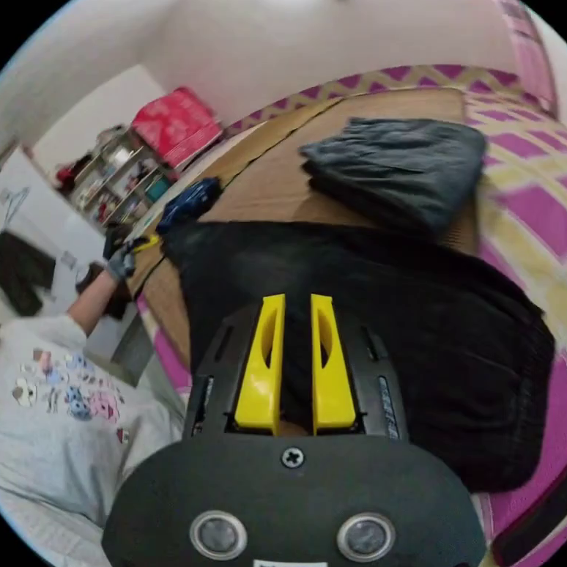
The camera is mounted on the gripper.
Q: Which one is farther, camera-wise: the surface at column 467, row 425 or the surface at column 418, row 160?
A: the surface at column 418, row 160
Q: Tell me if the surface at column 297, row 185 is beyond 90 centimeters from the camera.
A: nope
Q: Between the surface at column 356, row 176 and the surface at column 130, row 354, what's closest to the camera?
A: the surface at column 356, row 176
